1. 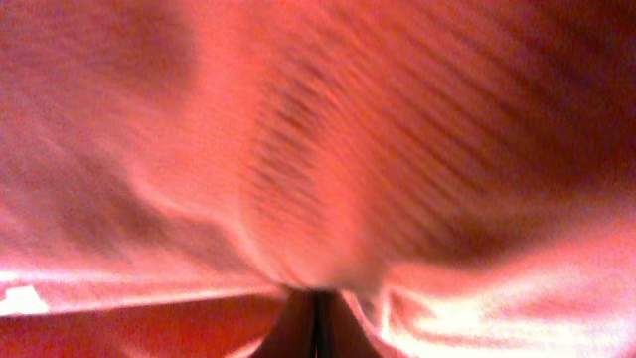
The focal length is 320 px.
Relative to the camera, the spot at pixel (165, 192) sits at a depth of 0.100 metres.
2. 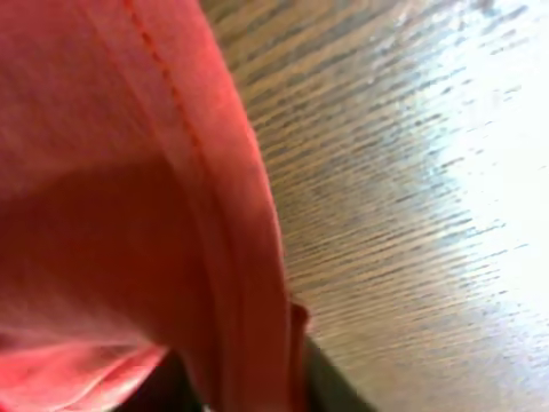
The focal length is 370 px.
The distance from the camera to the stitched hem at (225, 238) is 0.072 metres.
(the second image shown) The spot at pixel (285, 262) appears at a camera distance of 0.080 metres.
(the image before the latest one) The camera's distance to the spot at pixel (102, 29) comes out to 0.069 metres.
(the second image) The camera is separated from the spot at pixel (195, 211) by 0.069 metres.
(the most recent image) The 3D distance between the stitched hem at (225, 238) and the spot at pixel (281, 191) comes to 0.015 metres.
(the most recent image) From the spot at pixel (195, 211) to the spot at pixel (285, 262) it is 0.024 metres.
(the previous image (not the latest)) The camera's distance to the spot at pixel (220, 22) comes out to 0.067 metres.
